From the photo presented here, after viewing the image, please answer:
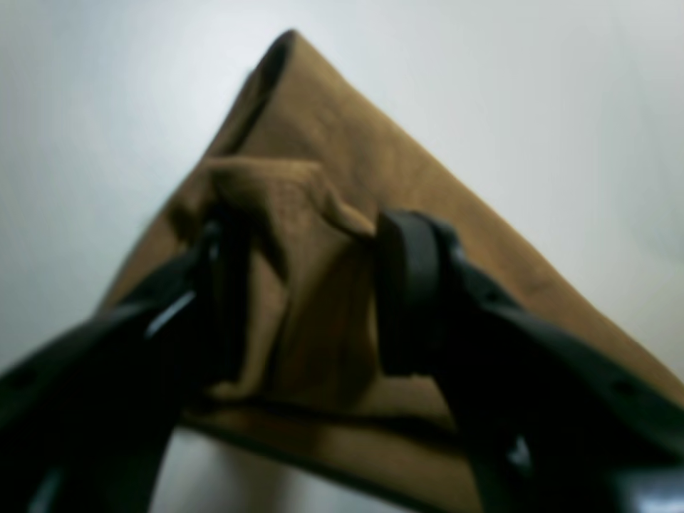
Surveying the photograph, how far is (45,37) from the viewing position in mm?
97

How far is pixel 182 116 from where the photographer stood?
113 millimetres

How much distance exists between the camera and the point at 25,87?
3.66 inches

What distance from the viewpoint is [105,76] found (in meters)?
0.103

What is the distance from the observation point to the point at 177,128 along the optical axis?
4.39 inches

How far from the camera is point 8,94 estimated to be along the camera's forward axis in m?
0.091

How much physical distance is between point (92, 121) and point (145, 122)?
1.3 cm

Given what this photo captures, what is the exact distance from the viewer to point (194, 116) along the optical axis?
4.50 inches

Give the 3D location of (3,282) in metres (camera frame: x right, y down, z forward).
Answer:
(-0.081, 0.006, 0.086)

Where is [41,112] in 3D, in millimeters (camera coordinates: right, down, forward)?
(-77, -37, 94)

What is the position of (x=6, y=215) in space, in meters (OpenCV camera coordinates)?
(-0.081, -0.010, 0.088)

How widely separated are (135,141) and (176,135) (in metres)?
0.011

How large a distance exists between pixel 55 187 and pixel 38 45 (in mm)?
38

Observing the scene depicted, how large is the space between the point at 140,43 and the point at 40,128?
38 mm

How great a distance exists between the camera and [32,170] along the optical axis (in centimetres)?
9.2

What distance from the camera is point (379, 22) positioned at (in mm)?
164
